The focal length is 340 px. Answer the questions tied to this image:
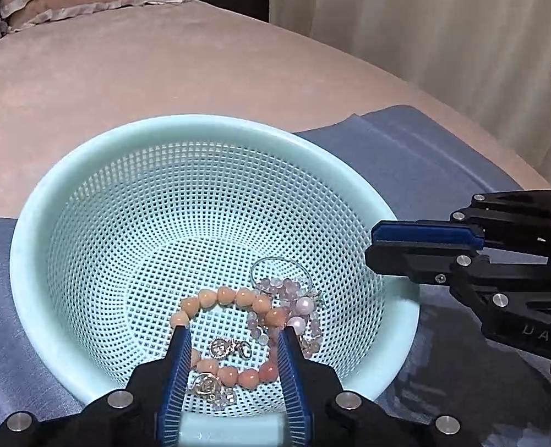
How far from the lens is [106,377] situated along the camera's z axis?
9.6 cm

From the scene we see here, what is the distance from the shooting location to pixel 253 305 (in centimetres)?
20.3

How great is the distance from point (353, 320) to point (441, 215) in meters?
0.211

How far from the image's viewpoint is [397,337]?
0.138 m

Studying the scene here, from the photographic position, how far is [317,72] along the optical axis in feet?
1.910

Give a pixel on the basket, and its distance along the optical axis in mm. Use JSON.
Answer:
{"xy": [56, 202], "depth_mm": 148}

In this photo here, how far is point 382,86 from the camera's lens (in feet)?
2.043

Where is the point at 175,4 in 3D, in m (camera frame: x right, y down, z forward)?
(-0.319, -0.778, 0.969)

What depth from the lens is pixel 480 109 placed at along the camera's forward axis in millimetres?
945

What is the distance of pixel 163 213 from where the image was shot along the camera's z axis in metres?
0.232

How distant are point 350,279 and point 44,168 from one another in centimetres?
28.4

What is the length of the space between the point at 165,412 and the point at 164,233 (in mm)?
176

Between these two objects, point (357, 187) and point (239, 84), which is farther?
point (239, 84)

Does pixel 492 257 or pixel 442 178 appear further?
pixel 442 178

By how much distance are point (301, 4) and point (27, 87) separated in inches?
50.03

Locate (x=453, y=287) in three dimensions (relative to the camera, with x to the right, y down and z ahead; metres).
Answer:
(0.079, 0.026, 0.132)

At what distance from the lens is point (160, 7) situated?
0.912 metres

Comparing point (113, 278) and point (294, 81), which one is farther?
point (294, 81)
